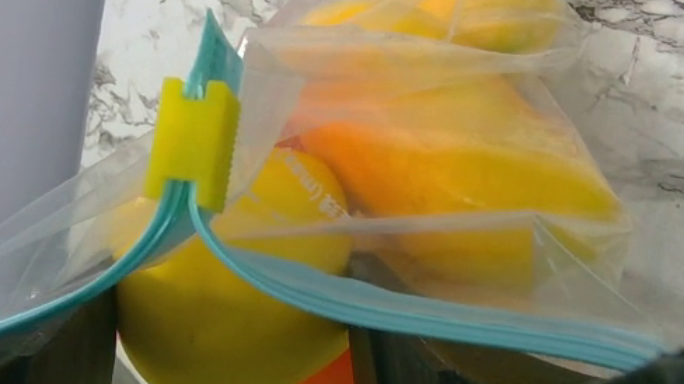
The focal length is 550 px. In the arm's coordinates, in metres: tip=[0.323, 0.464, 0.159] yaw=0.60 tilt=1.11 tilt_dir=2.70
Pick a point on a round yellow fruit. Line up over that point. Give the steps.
Round yellow fruit: at (205, 338)
Going straight down, the gripper lands at: (482, 239)
Error right in the picture ~ 0.016 m (measured parallel to the ground, though from here the point appears left of the landing spot)
Error up in the picture ~ -0.012 m
Picture right, in the arm's axes = (cos(yaw), sin(yaw)) = (cos(0.60), sin(0.60)) = (0.825, 0.565)
Picture up, in the arm's axes = (-sin(yaw), cos(yaw)) = (-0.565, 0.825)
Move = error right * picture right + error up * picture up = 0.016 * (0.825, 0.565) + (-0.012) * (-0.565, 0.825) = (0.020, -0.001) m
Target = tip + move = (0.323, 0.464) + (0.020, -0.001) = (0.343, 0.463) m
Length of the move = sqrt(0.020**2 + (-0.001)**2) = 0.02002 m
Lined up already (within 0.02 m)? 0.02002 >= 0.02, so no
